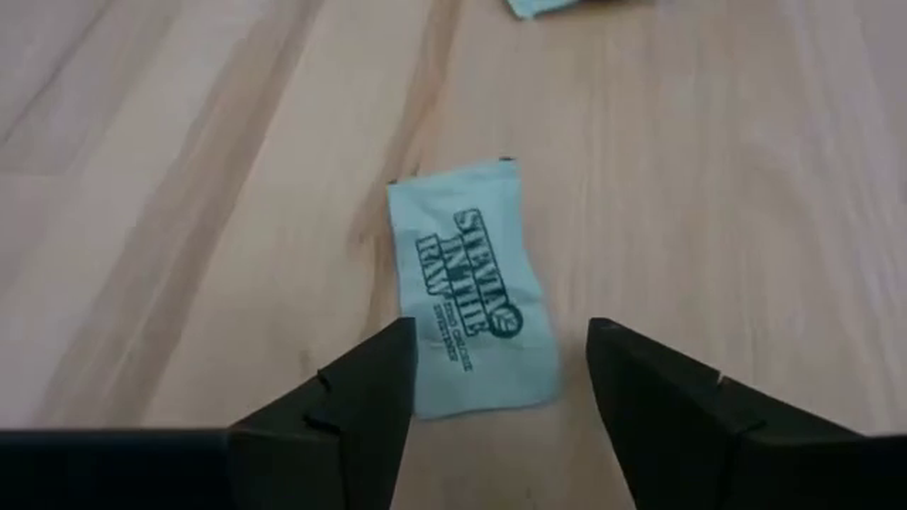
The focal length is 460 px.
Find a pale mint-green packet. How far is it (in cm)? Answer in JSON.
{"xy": [471, 289], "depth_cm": 11.5}
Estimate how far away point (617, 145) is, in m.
0.134
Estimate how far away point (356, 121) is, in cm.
13.6
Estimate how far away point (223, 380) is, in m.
0.105
